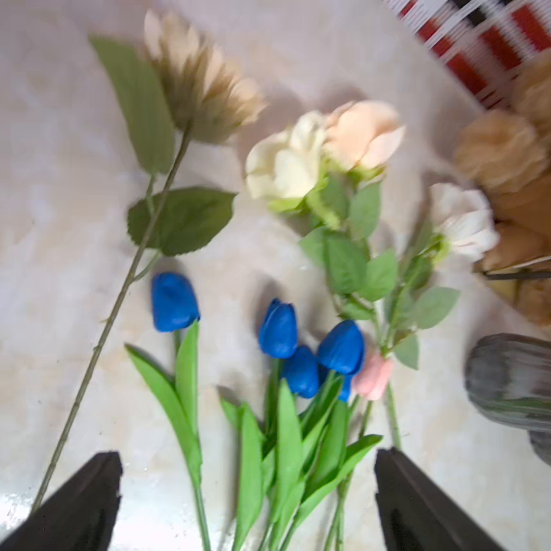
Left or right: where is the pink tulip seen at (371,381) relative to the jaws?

right

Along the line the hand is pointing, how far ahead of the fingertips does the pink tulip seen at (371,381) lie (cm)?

17

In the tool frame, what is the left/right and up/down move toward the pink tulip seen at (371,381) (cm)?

right by 11, down by 12

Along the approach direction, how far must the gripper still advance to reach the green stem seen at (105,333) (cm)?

13

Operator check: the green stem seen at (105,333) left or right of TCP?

left

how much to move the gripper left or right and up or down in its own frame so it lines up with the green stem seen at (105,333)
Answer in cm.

left by 10, down by 4

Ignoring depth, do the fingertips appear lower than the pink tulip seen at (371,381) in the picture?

yes

